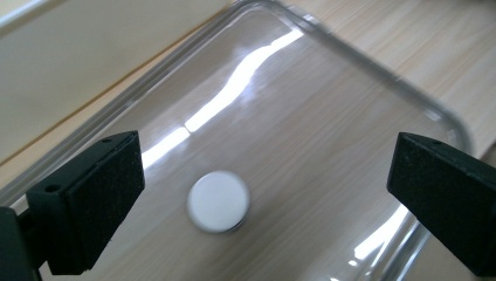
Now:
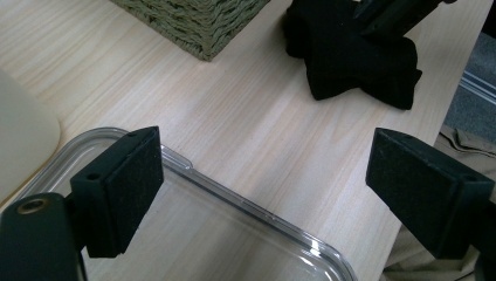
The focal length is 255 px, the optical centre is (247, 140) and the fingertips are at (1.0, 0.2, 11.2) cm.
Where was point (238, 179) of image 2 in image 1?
[369, 50]
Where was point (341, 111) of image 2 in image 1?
[470, 17]
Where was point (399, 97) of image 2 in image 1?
out of view
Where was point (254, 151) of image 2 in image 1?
[384, 33]
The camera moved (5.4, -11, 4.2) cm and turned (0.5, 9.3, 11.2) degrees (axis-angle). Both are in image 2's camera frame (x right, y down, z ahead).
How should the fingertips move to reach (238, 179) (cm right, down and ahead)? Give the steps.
Match in image 1: (369, 50)
Lens distortion: small
Corrected for the turn = (369, 50) rotated by (-0.5, -9.3, -11.2) degrees = (303, 41)
Parallax in y = 41 − 179 = -138 px
Pixels from centre = 41 − 140 = -99 px
Depth = (focal length × move down − pixels from centre × move ahead) / parallax = (255 × (-11) − (-99) × 4.2) / (-138) = (-2805 − (-415.8)) / (-138) = -2389.2 / (-138) = 17.3 cm
Right of the camera = (x − centre x) × depth / focal length = (238 − 247) × 17.3 / 255 = -0.6 cm
Down from the camera = (y − centre y) × depth / focal length = (179 − 140) × 17.3 / 255 = 2.6 cm
Offset = (right, down, depth) − fingertips = (-0.6, 2.6, 17.3) − (1.0, 0.2, 11.2) = (-1.6, 2.4, 6.1) cm
Between the fingers? no
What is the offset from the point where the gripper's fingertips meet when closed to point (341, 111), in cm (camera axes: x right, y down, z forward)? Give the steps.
Match in image 1: (470, 17)
Lens distortion: small
Corrected for the turn = (470, 17) rotated by (-0.5, -9.3, -11.2) degrees = (381, 0)
Parallax in y = 0 − 111 = -111 px
Pixels from centre = 0 − 140 = -140 px
Depth = (focal length × move down − pixels from centre × move ahead) / parallax = (255 × (-11) − (-140) × 4.2) / (-111) = (-2805 − (-588)) / (-111) = -2217 / (-111) = 20.0 cm
Right of the camera = (x − centre x) × depth / focal length = (341 − 247) × 20.0 / 255 = 7.4 cm
Down from the camera = (y − centre y) × depth / focal length = (111 − 140) × 20.0 / 255 = -2.3 cm
Offset = (right, down, depth) − fingertips = (7.4, -2.3, 20.0) − (1.0, 0.2, 11.2) = (6.4, -2.5, 8.8) cm
Between the fingers? no
